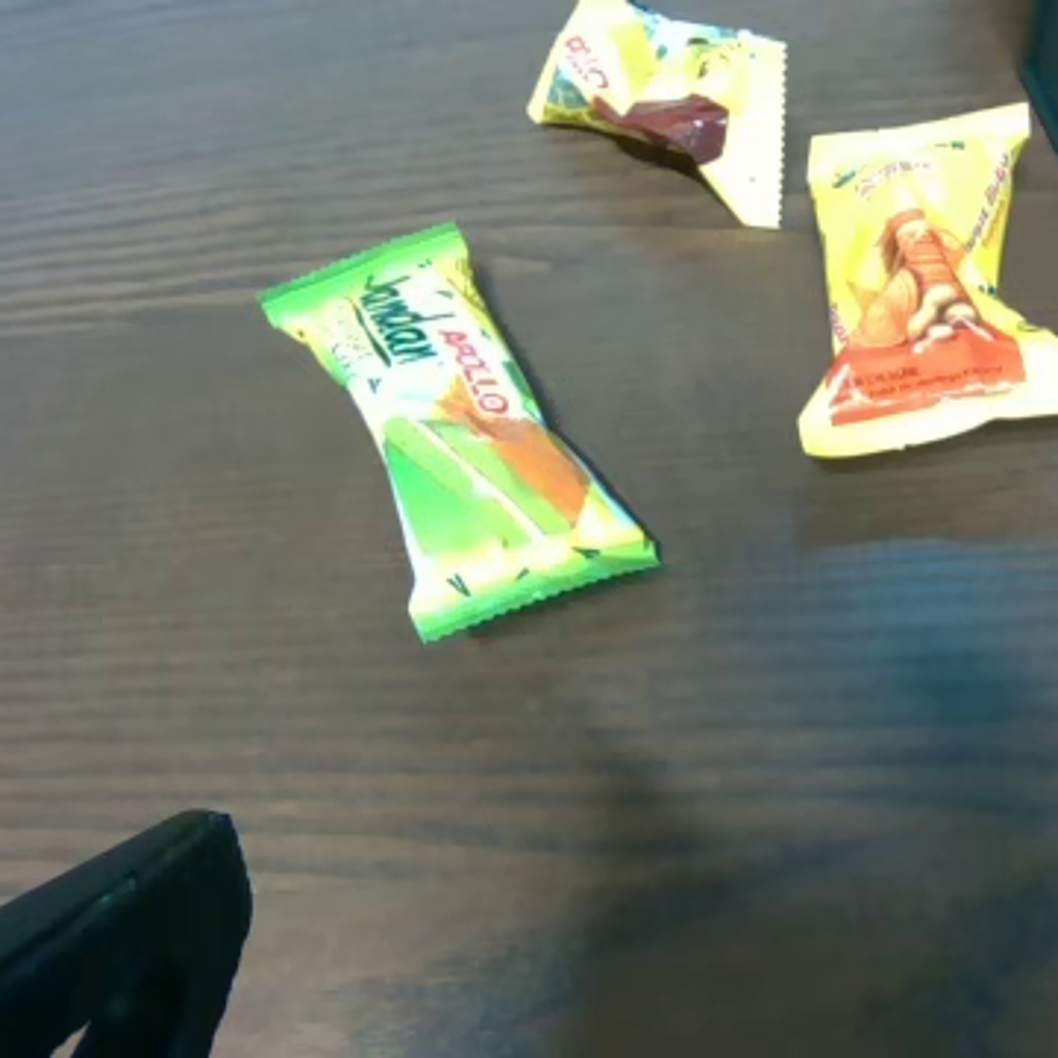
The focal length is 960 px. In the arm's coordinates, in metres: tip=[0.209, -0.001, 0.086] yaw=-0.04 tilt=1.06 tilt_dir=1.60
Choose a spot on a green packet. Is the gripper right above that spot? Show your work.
Green packet: pixel (521, 530)
Spot straight below the gripper: (728, 1015)
Gap right in the image: about -0.042 m
Gap up in the image: about 0.094 m
Image right, in the arm's axes = (cos(yaw), sin(yaw)) = (cos(-0.04), sin(-0.04)) = (0.999, -0.040)
Image up, in the arm's axes = (-sin(yaw), cos(yaw)) = (0.040, 0.999)
Move = gap right * image right + gap up * image up = -0.042 * (0.999, -0.040) + 0.094 * (0.040, 0.999) = (-0.038, 0.096) m
Goal = tip + move = (0.209, -0.001) + (-0.038, 0.096) = (0.171, 0.095) m
Distance to move = sqrt((-0.038)^2 + 0.096^2) = 0.103 m
Lined up (within 0.02 m)? 0.103 >= 0.02, so no
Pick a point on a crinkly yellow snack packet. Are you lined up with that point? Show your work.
Crinkly yellow snack packet: pixel (656, 77)
Spot straight below the gripper: (728, 1015)
Gap right in the image: about -0.014 m
Gap up in the image: about 0.254 m
Image right, in the arm's axes = (cos(yaw), sin(yaw)) = (cos(-0.04), sin(-0.04)) = (0.999, -0.040)
Image up, in the arm's axes = (-sin(yaw), cos(yaw)) = (0.040, 0.999)
Move = gap right * image right + gap up * image up = -0.014 * (0.999, -0.040) + 0.254 * (0.040, 0.999) = (-0.004, 0.254) m
Goal = tip + move = (0.209, -0.001) + (-0.004, 0.254) = (0.205, 0.253) m
Distance to move = sqrt((-0.004)^2 + 0.254^2) = 0.254 m
Lined up (within 0.02 m)? 0.254 >= 0.02, so no
